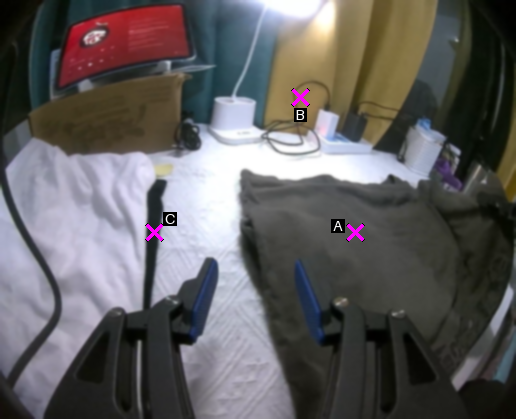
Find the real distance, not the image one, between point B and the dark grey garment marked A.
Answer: A straight line from point B to the dark grey garment marked A would be 0.315 metres long.
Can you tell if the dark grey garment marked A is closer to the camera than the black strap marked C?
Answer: No.
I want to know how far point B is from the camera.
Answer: Seen from the camera, point B lies at a depth of 0.373 metres.
